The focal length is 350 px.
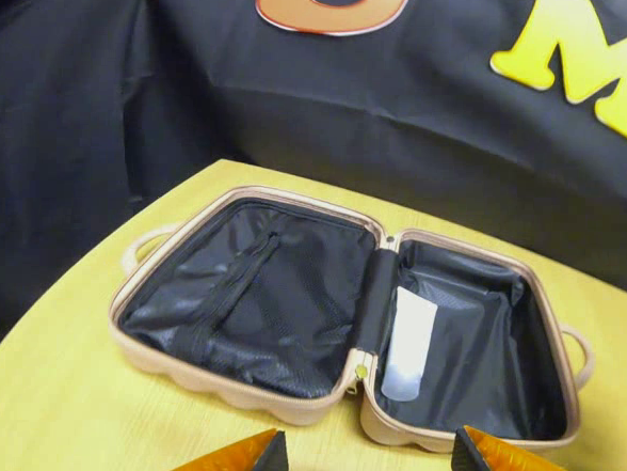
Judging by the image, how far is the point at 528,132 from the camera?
1.515ft

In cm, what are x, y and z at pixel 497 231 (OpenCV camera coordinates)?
(35.1, -2.1, 58.7)

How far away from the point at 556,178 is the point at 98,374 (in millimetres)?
712

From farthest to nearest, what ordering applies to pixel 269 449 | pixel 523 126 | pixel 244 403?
pixel 523 126, pixel 244 403, pixel 269 449

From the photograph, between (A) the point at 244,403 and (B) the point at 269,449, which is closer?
(B) the point at 269,449

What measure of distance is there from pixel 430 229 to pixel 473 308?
0.748ft

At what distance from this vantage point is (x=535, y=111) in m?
0.439

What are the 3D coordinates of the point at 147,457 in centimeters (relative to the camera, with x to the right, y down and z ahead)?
(-14.1, 17.7, 18.4)

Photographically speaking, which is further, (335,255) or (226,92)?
(226,92)

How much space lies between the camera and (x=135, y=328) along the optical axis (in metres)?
0.235

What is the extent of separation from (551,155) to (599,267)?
32.3cm

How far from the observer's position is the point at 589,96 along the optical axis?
38.3cm

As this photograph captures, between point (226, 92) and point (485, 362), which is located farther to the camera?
point (226, 92)

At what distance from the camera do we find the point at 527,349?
31.7 centimetres

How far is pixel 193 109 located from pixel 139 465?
0.651m

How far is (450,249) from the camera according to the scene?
42.8cm

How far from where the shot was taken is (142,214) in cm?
45.8

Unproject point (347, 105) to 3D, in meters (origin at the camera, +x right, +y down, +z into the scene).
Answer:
(0.046, -0.256, 0.544)

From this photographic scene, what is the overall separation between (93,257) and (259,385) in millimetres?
295

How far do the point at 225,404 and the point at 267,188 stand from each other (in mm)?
303

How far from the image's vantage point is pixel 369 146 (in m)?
0.574

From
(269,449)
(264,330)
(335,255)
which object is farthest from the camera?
(335,255)

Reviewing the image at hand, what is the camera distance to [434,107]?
0.500 m
